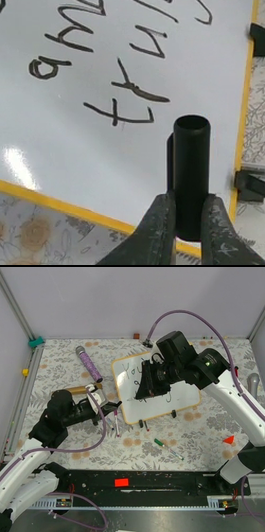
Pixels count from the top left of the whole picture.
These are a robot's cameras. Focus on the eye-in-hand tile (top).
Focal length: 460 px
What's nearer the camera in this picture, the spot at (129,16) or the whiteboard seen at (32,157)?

That's the whiteboard seen at (32,157).

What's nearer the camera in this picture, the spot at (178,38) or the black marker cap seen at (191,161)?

That's the black marker cap seen at (191,161).

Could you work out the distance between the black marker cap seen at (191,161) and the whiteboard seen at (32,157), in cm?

It comes to 16.2 cm.

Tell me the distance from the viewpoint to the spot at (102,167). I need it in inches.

That's 11.8 in.

